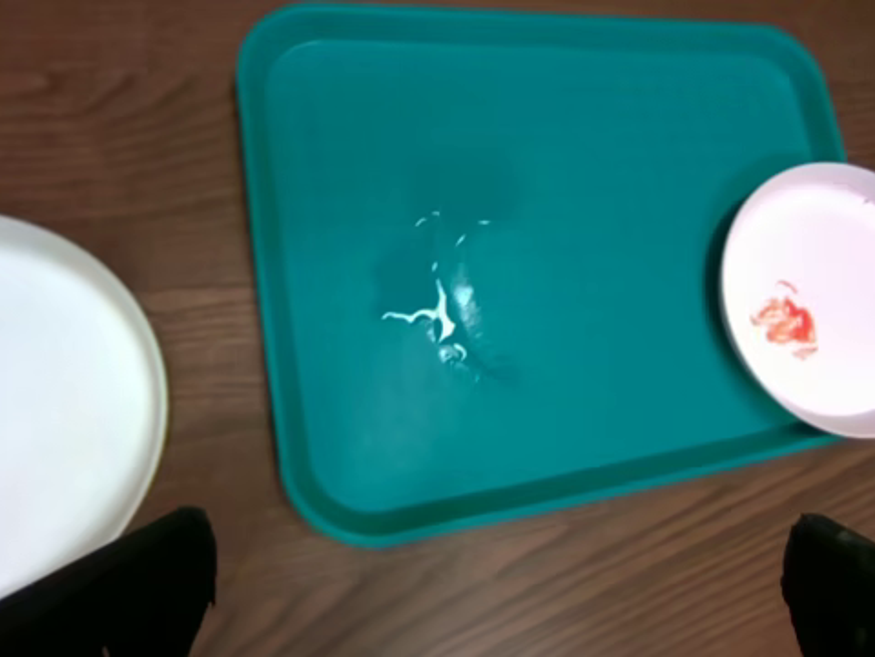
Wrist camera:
How distant is the round white plate located at (844, 280) from the gripper fingertips? Answer in metres. -> Around 0.409 m to the round white plate located at (844, 280).
How close are the fingertips to the turquoise tray located at (507, 161), distance-wise? Answer in metres. -> 0.307 m, roughly.
